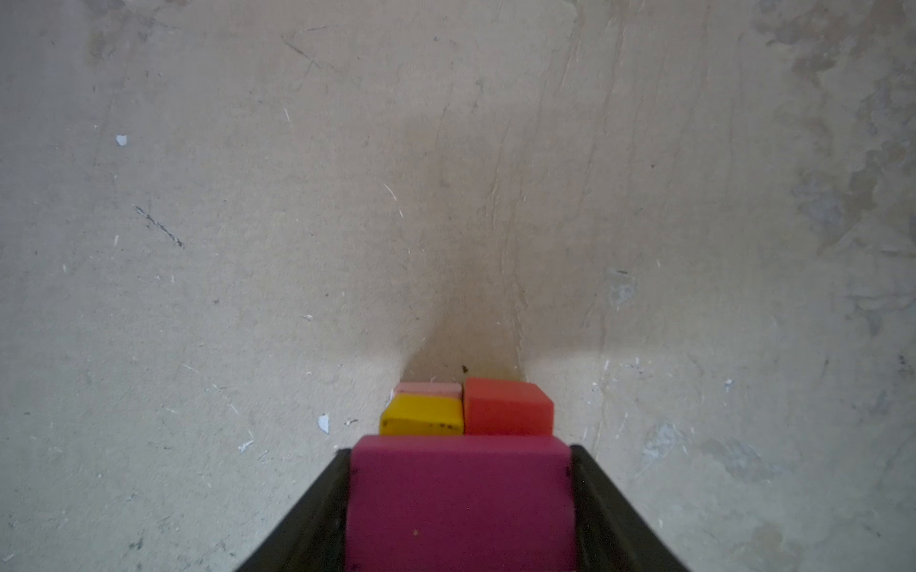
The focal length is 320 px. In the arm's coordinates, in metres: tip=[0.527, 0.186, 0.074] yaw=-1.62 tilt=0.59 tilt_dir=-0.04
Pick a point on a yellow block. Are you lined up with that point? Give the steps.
Yellow block: at (421, 413)
Spot straight below the gripper: (453, 467)
Gap right in the image ~ -0.012 m
Gap up in the image ~ 0.010 m
Image right, in the arm's axes = (cos(yaw), sin(yaw)) = (cos(-1.62), sin(-1.62)) = (-0.049, -0.999)
Image up, in the arm's axes = (-sin(yaw), cos(yaw)) = (0.999, -0.049)
Move = gap right * image right + gap up * image up = -0.012 * (-0.049, -0.999) + 0.010 * (0.999, -0.049) = (0.011, 0.011) m
New position = tip + move = (0.527, 0.186) + (0.011, 0.011) = (0.538, 0.197) m
Length of the move = sqrt(0.011**2 + 0.011**2) = 0.016 m
Lined up (within 0.02 m)? 0.016 < 0.02, so yes
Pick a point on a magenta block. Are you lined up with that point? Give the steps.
Magenta block: at (461, 505)
Spot straight below the gripper: (453, 467)
Gap right in the image ~ 0.002 m
Gap up in the image ~ -0.007 m
Image right, in the arm's axes = (cos(yaw), sin(yaw)) = (cos(-1.62), sin(-1.62)) = (-0.049, -0.999)
Image up, in the arm's axes = (-sin(yaw), cos(yaw)) = (0.999, -0.049)
Move = gap right * image right + gap up * image up = 0.002 * (-0.049, -0.999) + (-0.007) * (0.999, -0.049) = (-0.007, -0.002) m
New position = tip + move = (0.527, 0.186) + (-0.007, -0.002) = (0.520, 0.184) m
Length of the move = sqrt((-0.007)**2 + (-0.002)**2) = 0.007 m
Lined up (within 0.02 m)? 0.007 < 0.02, so yes
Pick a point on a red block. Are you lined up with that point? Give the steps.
Red block: at (508, 405)
Spot straight below the gripper: (453, 467)
Gap right in the image ~ 0.018 m
Gap up in the image ~ 0.014 m
Image right, in the arm's axes = (cos(yaw), sin(yaw)) = (cos(-1.62), sin(-1.62)) = (-0.049, -0.999)
Image up, in the arm's axes = (-sin(yaw), cos(yaw)) = (0.999, -0.049)
Move = gap right * image right + gap up * image up = 0.018 * (-0.049, -0.999) + 0.014 * (0.999, -0.049) = (0.013, -0.019) m
New position = tip + move = (0.527, 0.186) + (0.013, -0.019) = (0.540, 0.167) m
Length of the move = sqrt(0.013**2 + (-0.019)**2) = 0.023 m
Lined up (within 0.02 m)? 0.023 >= 0.02, so no
